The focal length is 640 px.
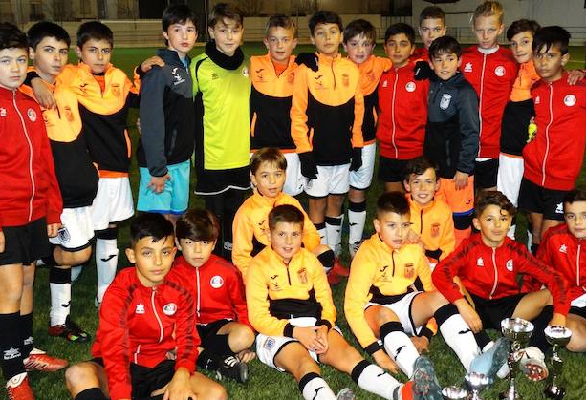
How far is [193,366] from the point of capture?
349 cm

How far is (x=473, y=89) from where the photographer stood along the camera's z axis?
5.08 m

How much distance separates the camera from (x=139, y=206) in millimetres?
4964

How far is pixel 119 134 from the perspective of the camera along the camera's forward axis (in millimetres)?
4684

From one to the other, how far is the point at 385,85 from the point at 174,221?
2171 mm

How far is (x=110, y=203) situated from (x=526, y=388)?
3073mm

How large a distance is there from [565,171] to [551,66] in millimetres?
800

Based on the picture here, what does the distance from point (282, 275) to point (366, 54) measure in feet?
7.65

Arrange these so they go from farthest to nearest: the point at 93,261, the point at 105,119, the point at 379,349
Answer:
the point at 93,261 → the point at 105,119 → the point at 379,349

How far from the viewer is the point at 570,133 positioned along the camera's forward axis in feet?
15.4

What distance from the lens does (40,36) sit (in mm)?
4184

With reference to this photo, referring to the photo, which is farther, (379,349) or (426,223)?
(426,223)

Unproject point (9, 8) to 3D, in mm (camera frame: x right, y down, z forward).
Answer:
(-17716, -12017, 40922)

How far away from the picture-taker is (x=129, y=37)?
44.8 m

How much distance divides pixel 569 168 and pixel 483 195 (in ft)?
3.26

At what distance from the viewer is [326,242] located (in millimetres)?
5858

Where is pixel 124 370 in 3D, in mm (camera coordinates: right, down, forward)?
(-844, 861, 3255)

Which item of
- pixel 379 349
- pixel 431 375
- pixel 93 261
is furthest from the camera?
pixel 93 261

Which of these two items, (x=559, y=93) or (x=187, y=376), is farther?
(x=559, y=93)

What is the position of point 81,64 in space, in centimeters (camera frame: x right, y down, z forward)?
(-151, -97, 465)

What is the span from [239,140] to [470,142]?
1.85 m

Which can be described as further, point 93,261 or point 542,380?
point 93,261

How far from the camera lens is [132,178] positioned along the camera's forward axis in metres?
9.28
